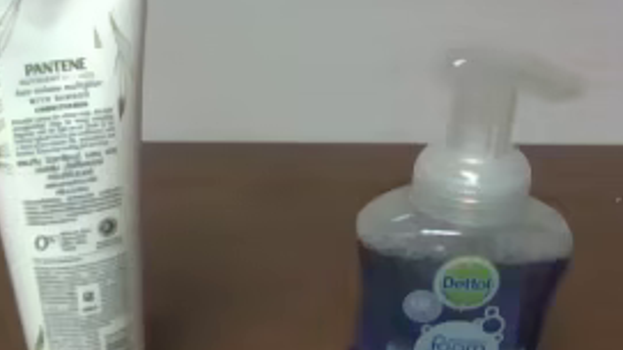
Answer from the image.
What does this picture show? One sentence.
Two toiletry containers, a white Pantene tube and a Dettol foam pump bottle, in front of a brown surface and a pale background.
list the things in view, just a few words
Pantene tube, Dettol pump bottle, brown surface
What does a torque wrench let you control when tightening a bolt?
The amount of torque applied
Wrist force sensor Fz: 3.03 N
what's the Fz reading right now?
3.03 N
How far apart, point to point, are the spot at column 42, row 70 and the Dettol foam pump bottle at column 456, row 298? Answer in inches. Answer in a sentence.
It comes to 7.0 in.
Can you tell how far the spot at column 385, row 162 is from the camera? Answer in inches. Tell me briefly.
Depth: 23.5 in.
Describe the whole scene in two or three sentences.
A white Pantene tube stands on the left and a Dettol foam pump bottle with dark blue-purple contents is on the right. Behind them is a brown surface, with a plain pale grey background above it. Both items are cut off by the bottom of the frame, and the image is a bit blurry.
camera to the Dettol foam pump bottle at column 456, row 298 distance pls
Answer in inches. Answer in a sentence.
I'd say 12.0 in.
